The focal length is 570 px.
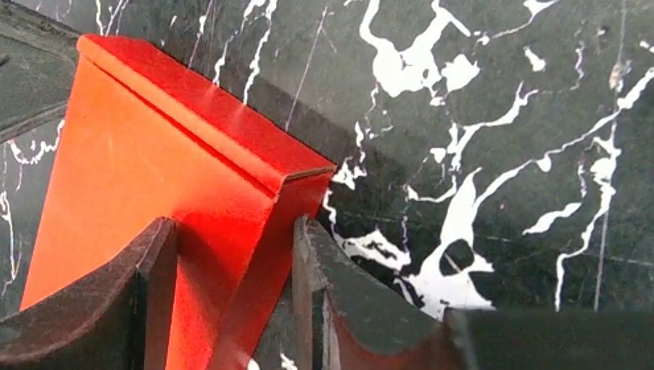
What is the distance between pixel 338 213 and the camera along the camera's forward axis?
0.150m

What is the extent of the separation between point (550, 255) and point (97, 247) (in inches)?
4.82

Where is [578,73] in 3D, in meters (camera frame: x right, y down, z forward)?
(0.048, -0.022, 0.115)

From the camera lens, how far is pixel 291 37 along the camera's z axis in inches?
5.86

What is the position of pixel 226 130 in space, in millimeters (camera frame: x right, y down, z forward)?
(-25, -13, 137)

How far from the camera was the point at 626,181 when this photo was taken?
0.114 meters

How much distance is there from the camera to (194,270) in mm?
145

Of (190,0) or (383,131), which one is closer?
(383,131)

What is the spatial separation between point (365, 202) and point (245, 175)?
0.032 meters

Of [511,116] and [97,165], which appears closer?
[511,116]

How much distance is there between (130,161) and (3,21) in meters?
0.059

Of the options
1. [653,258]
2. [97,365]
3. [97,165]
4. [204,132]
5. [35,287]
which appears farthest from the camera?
[35,287]

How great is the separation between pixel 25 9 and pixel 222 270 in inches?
4.31

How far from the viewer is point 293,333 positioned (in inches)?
6.49

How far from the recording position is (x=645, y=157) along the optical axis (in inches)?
4.38

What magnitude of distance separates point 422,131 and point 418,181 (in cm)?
1.2

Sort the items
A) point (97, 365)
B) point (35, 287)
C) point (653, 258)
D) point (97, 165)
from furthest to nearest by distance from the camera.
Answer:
point (35, 287)
point (97, 165)
point (653, 258)
point (97, 365)

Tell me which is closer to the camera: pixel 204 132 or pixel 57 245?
pixel 204 132

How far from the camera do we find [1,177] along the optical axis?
0.803 ft

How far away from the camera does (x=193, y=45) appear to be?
16.8cm

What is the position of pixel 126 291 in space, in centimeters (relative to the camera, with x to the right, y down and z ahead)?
(-3.3, 1.7, 9.1)

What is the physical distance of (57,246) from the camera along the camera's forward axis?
0.584 feet
